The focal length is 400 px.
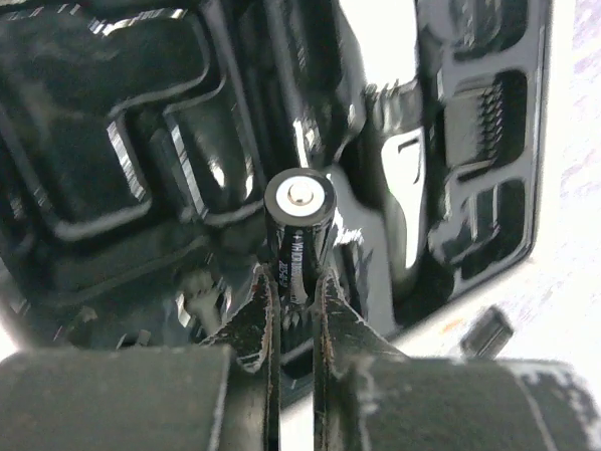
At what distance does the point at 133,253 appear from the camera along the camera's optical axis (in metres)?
0.155

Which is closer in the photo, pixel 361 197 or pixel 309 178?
pixel 309 178

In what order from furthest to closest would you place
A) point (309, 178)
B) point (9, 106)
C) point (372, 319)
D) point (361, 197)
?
point (372, 319) > point (361, 197) > point (9, 106) > point (309, 178)

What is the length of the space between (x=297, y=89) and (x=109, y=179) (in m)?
0.085

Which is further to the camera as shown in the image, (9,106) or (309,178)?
(9,106)

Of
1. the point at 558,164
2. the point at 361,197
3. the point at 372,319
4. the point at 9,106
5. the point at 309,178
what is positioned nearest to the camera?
the point at 309,178

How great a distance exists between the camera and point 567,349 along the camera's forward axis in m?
0.453

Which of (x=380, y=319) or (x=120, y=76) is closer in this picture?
(x=120, y=76)

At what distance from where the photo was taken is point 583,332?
0.460 metres

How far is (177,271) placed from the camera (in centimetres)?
14.5

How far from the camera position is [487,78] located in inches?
7.53

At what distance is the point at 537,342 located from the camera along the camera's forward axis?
410mm

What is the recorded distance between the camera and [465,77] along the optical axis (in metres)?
0.182

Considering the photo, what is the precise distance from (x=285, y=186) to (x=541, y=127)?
17.8cm

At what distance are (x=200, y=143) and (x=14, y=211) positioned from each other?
0.073 m

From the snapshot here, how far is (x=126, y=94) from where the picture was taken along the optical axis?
0.157m

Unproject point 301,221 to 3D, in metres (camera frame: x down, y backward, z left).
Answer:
(-0.001, -0.103, 0.000)

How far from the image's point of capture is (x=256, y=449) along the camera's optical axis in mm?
69

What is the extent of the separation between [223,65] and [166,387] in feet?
0.511

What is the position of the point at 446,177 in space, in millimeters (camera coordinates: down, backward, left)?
(-25, -200, -74)

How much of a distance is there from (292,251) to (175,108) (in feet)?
0.294

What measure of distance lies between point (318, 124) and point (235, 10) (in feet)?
0.174

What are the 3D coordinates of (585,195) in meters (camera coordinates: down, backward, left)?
(-0.029, -0.366, -0.270)
